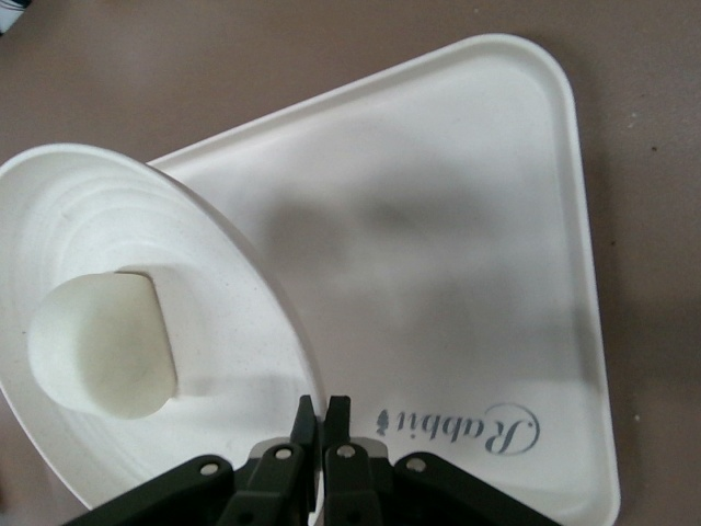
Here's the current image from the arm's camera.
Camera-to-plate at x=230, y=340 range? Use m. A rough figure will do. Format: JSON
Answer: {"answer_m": 0.17}
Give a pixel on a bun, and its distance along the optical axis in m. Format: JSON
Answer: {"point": [100, 344], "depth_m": 0.16}
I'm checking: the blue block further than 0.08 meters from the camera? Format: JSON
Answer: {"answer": null}
